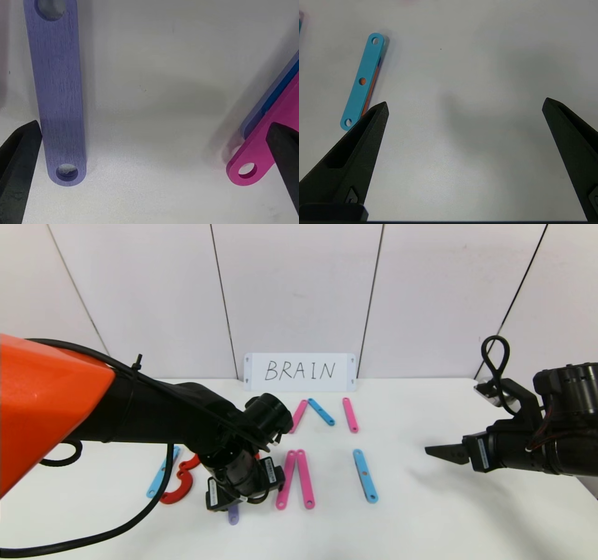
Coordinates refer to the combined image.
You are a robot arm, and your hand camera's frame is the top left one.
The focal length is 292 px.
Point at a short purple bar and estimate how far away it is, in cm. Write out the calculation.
Position in the image: (57, 83)
Edges: (35, 86), (81, 83)
Size in pixels = sqrt((81 - 35)^2 + (86 - 83)^2) = 46 px
True size ≈ 1.8 cm
Distance = focal length * true size / size in pixels = 292 * 1.8 / 46 = 11.4 cm
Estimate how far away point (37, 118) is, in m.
0.127
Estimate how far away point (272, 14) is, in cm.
11.6
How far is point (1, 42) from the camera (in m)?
0.109
